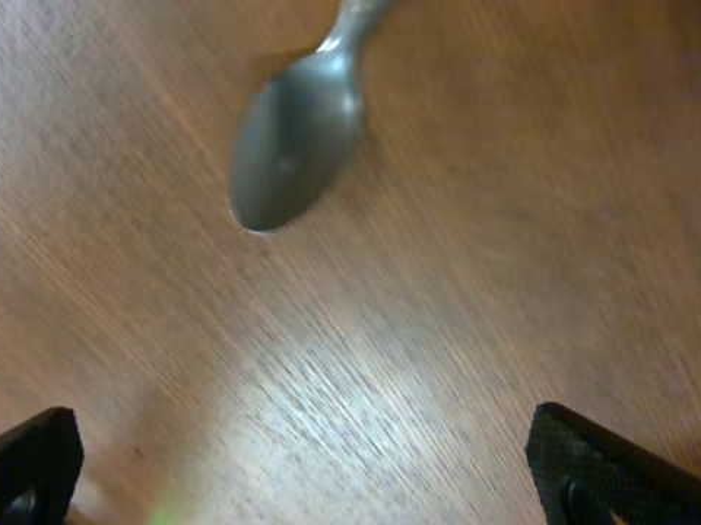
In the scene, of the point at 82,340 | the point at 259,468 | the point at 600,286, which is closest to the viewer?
the point at 600,286

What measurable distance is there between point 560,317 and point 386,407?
0.064 metres

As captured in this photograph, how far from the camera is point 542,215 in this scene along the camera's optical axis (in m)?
0.128

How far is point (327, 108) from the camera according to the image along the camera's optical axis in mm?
120

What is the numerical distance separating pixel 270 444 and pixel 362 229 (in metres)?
0.100

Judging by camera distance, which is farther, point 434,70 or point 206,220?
point 206,220

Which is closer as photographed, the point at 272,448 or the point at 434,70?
the point at 434,70

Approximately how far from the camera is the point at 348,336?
0.154 meters

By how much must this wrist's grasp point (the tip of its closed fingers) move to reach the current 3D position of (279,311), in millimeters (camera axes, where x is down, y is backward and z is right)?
(-18, -58, -14)

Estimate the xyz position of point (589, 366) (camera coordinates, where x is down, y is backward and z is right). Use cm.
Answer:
(3.2, -14.9, 7.1)

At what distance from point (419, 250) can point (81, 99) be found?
104 mm

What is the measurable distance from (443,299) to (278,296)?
51 mm

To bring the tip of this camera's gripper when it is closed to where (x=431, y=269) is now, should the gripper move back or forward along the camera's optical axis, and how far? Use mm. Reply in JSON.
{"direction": "forward", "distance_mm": 44}

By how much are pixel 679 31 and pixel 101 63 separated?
0.137 m

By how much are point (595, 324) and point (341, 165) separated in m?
0.086

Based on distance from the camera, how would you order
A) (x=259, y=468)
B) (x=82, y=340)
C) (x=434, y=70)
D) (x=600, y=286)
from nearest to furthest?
(x=434, y=70) < (x=600, y=286) < (x=82, y=340) < (x=259, y=468)

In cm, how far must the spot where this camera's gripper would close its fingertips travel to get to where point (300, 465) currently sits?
10.5

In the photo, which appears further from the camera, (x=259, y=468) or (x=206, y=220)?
(x=259, y=468)

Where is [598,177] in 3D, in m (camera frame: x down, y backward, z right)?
(-0.021, -0.122, 0.061)

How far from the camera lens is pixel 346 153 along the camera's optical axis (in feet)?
0.412

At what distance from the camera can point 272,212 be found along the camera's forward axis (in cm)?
13.1

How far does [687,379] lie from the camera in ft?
0.483

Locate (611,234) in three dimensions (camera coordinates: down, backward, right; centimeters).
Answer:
(-0.7, -12.9, 6.7)

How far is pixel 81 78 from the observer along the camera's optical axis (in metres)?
0.123

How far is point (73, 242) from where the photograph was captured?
0.490 ft

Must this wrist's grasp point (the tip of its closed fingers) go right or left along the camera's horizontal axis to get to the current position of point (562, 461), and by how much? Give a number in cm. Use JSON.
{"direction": "right", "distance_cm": 4.7}

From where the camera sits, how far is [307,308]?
0.495 ft
